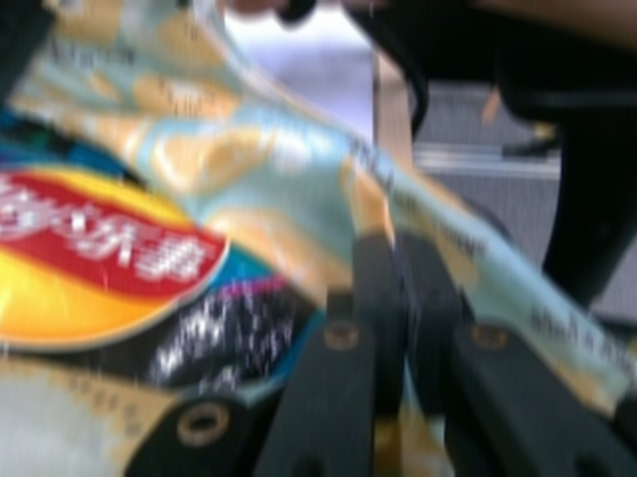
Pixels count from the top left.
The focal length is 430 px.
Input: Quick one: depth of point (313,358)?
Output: Point (313,358) sits about 6.5 centimetres away.
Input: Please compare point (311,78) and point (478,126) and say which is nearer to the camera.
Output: Point (311,78) is closer to the camera.
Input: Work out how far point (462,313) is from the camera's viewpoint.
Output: I'd say 8.4 centimetres.
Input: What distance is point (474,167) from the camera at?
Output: Roughly 127.7 centimetres.
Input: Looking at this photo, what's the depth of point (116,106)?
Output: Roughly 21.1 centimetres.
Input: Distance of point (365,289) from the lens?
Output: 8.3 centimetres, roughly.
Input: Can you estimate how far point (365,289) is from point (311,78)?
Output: approx 21.6 centimetres
